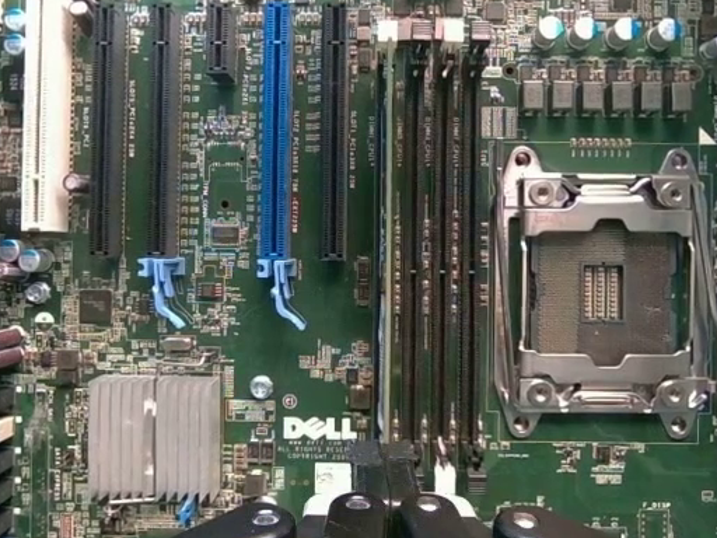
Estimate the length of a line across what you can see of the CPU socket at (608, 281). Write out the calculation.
Actual span ≈ 8.3 cm
Endpoints: (608, 176), (610, 413)
Apparent span = √((610 − 608)² + (413 − 176)²) = 237 px
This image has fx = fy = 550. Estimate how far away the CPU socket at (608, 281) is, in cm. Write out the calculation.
Distance = focal length × actual span ÷ apparent span = 550 × 8.3 ÷ 237 = 19.3 cm
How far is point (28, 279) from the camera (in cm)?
20.2
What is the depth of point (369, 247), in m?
0.200
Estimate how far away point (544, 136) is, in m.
0.199
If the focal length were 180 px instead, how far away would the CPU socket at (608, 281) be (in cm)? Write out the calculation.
Distance = focal length × actual span ÷ apparent span = 180 × 8.3 ÷ 237 = 6.3 cm
